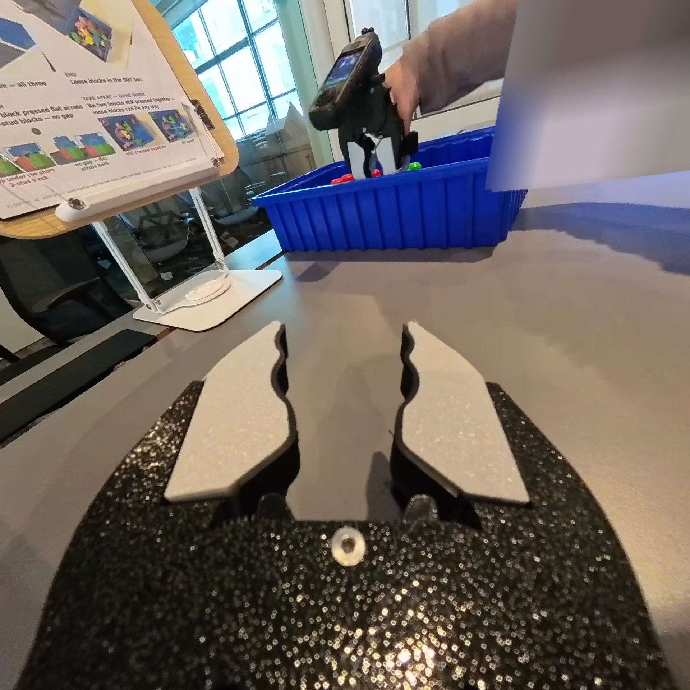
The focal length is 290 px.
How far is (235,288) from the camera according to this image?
45.8 centimetres

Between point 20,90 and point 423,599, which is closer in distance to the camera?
point 423,599

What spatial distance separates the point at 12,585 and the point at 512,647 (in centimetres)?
27.4

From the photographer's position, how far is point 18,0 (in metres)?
0.295

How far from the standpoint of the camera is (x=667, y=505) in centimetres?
12.8

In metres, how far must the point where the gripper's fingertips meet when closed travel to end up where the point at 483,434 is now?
0.084

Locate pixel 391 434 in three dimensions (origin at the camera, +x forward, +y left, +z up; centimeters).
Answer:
(19.0, -3.0, -5.9)

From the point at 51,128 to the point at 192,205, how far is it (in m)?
3.589

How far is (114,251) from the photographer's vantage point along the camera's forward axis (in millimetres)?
371

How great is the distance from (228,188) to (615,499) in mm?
3951

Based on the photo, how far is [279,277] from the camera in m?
0.453

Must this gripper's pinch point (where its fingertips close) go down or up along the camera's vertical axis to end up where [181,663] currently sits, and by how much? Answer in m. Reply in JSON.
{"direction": "down", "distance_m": 0.051}

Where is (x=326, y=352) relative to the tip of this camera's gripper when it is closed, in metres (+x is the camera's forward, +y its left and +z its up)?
(0.134, 0.018, -0.016)

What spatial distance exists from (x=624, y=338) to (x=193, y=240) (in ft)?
11.404

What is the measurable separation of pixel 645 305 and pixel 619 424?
13.0 cm

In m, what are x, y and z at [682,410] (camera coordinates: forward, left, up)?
(0.158, -0.185, -0.036)

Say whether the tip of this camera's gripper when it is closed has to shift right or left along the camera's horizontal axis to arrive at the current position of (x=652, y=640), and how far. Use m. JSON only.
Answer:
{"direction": "right", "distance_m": 0.046}

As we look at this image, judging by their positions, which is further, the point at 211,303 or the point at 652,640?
the point at 211,303

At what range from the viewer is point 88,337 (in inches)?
17.82

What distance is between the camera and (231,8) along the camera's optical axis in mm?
3634

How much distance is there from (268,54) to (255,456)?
17.581 ft

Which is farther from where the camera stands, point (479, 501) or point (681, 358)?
point (681, 358)

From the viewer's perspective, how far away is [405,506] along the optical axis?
15.4cm

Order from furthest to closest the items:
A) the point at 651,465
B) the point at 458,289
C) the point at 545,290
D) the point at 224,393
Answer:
the point at 458,289 > the point at 545,290 > the point at 651,465 > the point at 224,393

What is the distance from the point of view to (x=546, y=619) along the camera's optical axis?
1.66 inches

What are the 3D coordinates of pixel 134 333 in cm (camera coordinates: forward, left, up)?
(42.5, 31.0, 1.7)

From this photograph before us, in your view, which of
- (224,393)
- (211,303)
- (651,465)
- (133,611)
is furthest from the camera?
(211,303)
